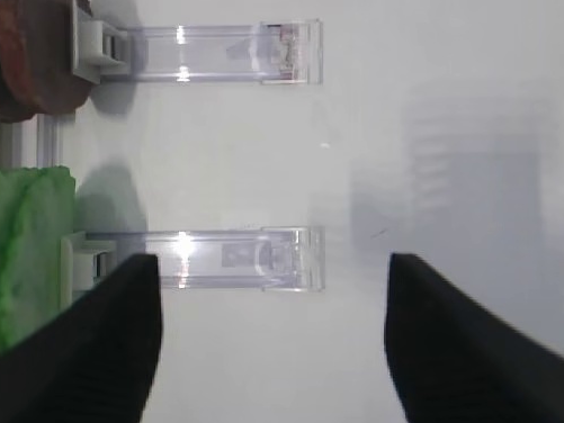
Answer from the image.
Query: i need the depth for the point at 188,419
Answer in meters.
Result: 0.348 meters.
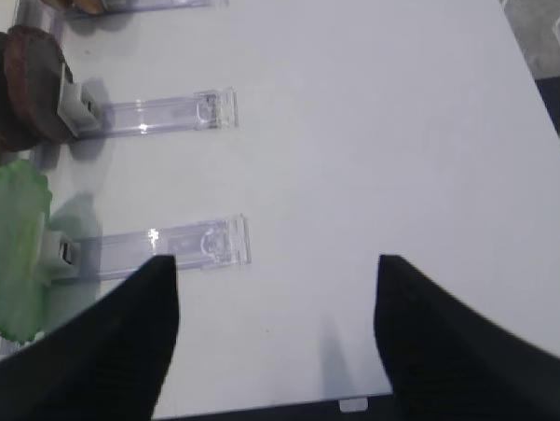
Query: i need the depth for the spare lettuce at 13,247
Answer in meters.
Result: 0.279 meters.
